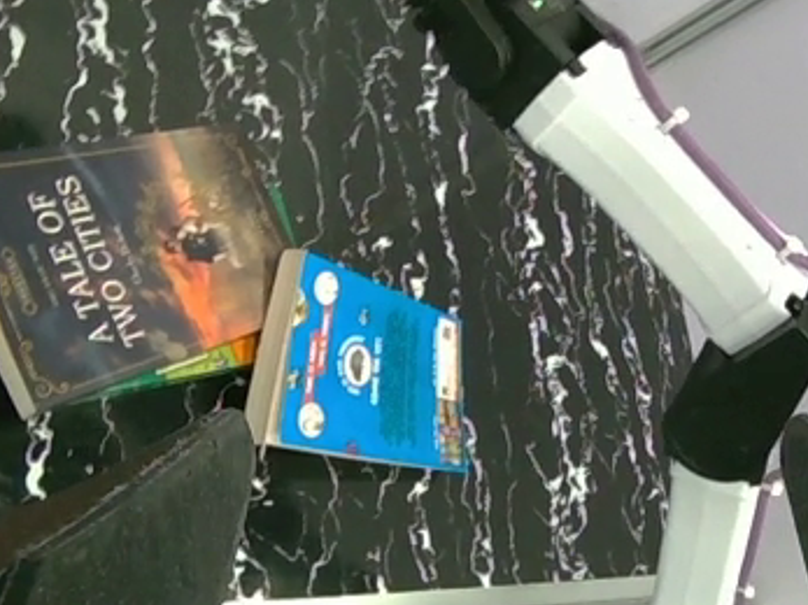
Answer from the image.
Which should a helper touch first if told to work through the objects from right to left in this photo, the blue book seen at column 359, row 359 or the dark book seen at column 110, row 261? the blue book
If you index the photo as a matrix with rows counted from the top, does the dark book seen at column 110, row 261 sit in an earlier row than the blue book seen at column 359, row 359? yes
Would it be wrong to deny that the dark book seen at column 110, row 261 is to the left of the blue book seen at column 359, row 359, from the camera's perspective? yes
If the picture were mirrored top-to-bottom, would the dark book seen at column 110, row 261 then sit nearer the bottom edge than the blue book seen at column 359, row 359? yes
